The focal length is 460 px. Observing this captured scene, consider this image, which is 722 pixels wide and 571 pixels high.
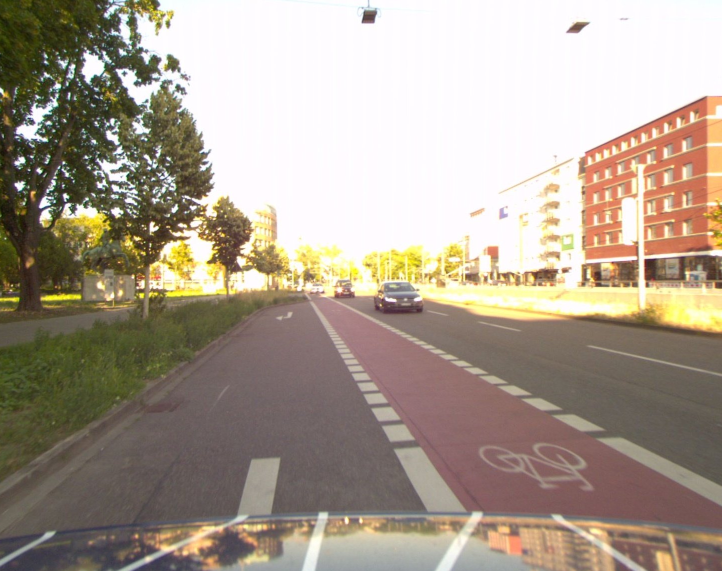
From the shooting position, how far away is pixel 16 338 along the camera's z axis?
448 inches

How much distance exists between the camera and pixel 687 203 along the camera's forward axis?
178ft

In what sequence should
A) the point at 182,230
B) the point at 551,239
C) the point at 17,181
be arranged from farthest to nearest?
the point at 551,239 > the point at 17,181 > the point at 182,230

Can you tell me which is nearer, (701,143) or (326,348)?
(326,348)

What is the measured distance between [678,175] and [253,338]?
5849cm

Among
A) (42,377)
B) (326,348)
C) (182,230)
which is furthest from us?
(182,230)

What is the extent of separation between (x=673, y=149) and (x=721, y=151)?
18.0 ft

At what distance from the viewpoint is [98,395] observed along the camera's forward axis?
4745mm

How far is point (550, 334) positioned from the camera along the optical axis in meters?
12.8

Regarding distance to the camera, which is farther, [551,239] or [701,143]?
[551,239]

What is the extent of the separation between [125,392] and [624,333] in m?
12.2

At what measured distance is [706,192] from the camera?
169 ft

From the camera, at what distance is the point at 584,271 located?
7386 cm

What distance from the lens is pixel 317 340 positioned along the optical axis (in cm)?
1290

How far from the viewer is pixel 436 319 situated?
1819 cm

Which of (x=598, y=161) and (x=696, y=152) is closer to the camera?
(x=696, y=152)

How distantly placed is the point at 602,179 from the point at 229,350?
6974 centimetres

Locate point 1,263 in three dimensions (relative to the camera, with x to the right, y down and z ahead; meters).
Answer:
(-45.31, -2.65, 53.34)

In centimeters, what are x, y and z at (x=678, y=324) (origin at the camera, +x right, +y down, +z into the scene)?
(801, 100, 1237)

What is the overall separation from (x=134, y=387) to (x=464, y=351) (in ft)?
22.3

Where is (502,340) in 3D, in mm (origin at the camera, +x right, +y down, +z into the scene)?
(3518, 1395, 11963)

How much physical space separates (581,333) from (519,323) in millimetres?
3045

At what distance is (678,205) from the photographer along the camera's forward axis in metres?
55.0
